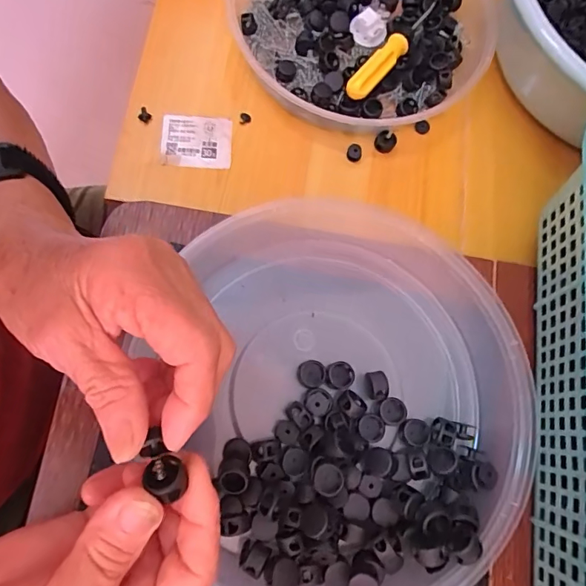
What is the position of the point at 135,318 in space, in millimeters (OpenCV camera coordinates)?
(-56, 9, 156)

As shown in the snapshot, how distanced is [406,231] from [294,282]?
7.8 centimetres

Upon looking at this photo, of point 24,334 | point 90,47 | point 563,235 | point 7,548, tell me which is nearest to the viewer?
point 24,334

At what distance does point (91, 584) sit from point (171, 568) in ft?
0.102

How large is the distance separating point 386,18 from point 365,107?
0.343 ft

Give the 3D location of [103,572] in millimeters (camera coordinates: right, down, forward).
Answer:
(-72, 106, 168)

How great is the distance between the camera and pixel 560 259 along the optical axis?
1.028ft

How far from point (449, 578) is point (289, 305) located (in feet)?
0.571

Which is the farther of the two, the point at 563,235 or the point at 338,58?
the point at 338,58

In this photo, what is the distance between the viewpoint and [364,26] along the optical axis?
0.409 metres

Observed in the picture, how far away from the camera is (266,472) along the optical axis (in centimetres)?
26.6

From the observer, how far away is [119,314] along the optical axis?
155mm

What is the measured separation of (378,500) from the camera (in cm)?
27.4

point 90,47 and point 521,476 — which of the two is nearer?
point 521,476

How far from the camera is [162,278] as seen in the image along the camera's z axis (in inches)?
6.33

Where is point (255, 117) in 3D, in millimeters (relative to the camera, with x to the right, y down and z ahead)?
(-34, -152, 391)

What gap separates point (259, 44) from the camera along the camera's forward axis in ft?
1.321

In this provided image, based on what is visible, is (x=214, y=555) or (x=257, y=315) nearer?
(x=214, y=555)

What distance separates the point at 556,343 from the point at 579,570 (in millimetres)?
124

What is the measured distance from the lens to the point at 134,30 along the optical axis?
110.2cm

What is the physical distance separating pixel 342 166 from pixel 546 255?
17.4cm

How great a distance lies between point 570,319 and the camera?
0.955 ft

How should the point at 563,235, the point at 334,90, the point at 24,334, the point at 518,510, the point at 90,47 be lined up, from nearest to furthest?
the point at 24,334, the point at 518,510, the point at 563,235, the point at 334,90, the point at 90,47
